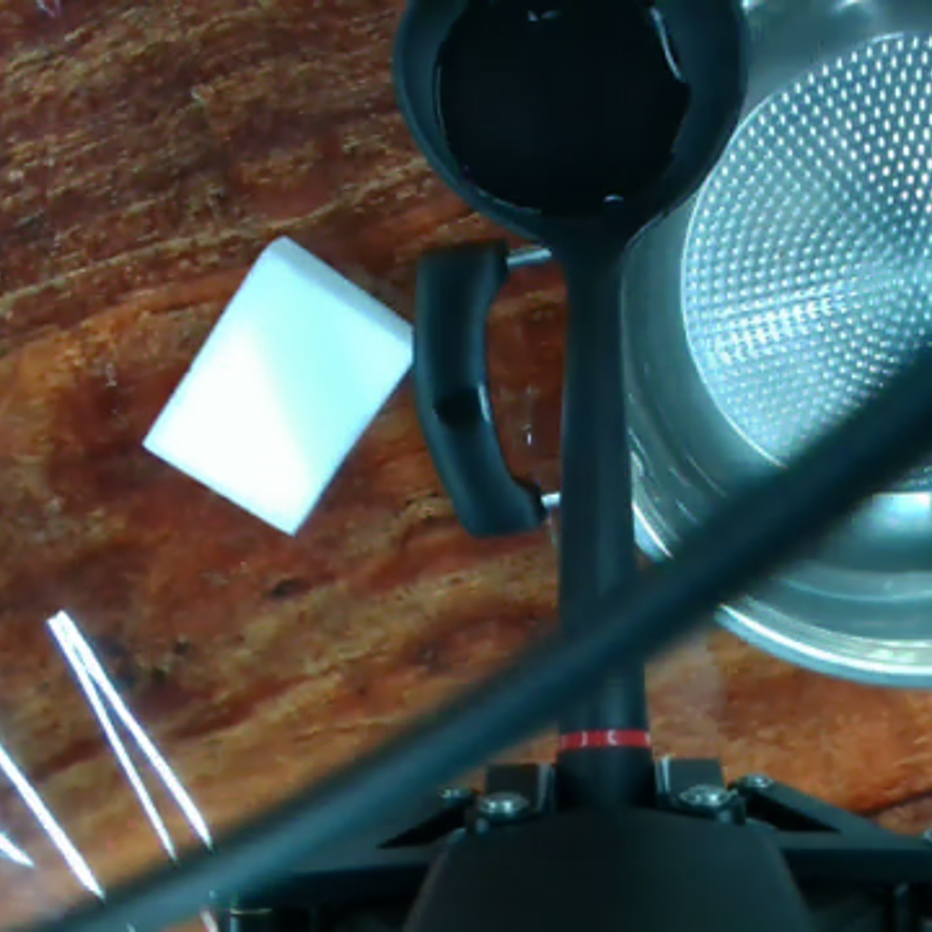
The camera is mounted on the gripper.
Prompt: Looking at a transparency of this image from its reverse side, is the white rectangular block @ 306,353 to the right or left?
Response: Right.

Prompt: Which has fewer pixel columns between it and the image's left edge: the white rectangular block @ 306,353 or the handle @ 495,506?
Response: The white rectangular block.

